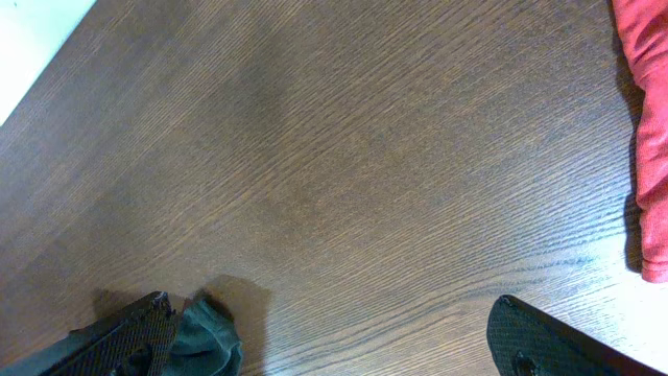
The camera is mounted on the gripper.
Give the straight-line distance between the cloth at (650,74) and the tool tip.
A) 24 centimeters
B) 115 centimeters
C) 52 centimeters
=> A
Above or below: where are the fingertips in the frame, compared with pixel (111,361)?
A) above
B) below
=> A
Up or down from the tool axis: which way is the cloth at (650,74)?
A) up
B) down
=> A
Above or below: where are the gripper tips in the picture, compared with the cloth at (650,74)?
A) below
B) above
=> A
